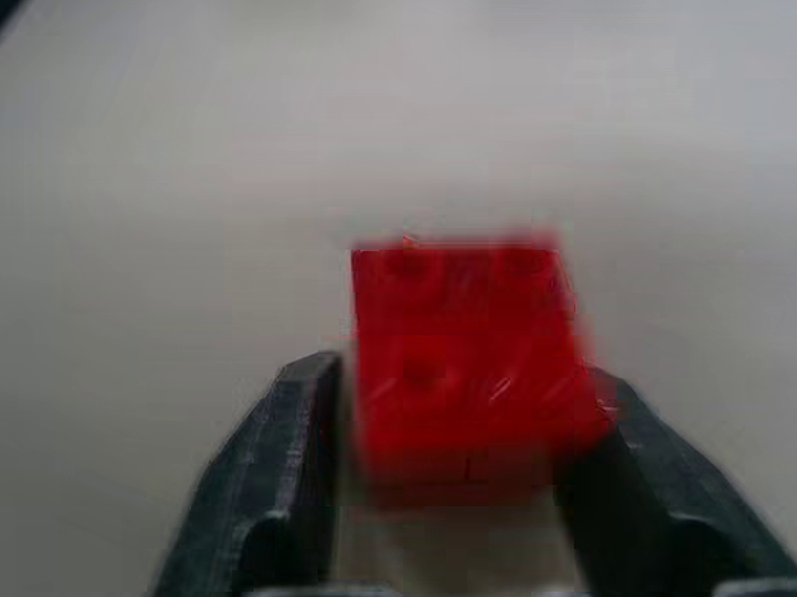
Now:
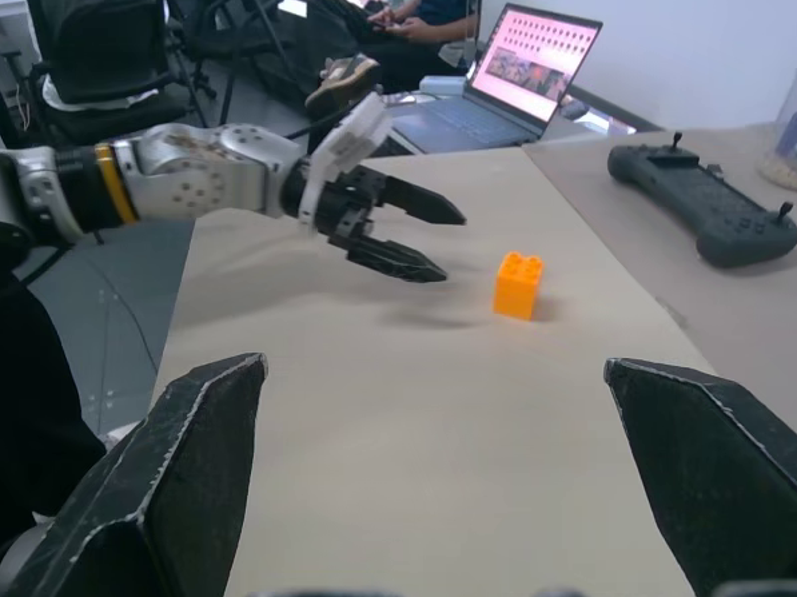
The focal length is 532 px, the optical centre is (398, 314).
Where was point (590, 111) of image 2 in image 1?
out of view
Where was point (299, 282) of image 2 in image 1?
out of view
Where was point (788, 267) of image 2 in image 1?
out of view
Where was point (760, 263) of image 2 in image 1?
out of view
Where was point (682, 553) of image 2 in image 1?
on the gripper
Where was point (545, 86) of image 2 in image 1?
out of view
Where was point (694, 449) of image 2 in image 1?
on the gripper
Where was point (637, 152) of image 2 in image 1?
out of view
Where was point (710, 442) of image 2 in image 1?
on the gripper
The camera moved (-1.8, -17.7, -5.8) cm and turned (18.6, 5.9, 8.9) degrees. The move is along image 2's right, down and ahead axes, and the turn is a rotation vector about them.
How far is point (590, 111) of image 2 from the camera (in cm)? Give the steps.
Same point in image 1: out of view, so can't triangulate
Depth by eye ~ 118.3 cm
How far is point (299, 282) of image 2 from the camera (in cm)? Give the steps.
Same point in image 1: out of view, so can't triangulate
Depth by eye ~ 45.0 cm
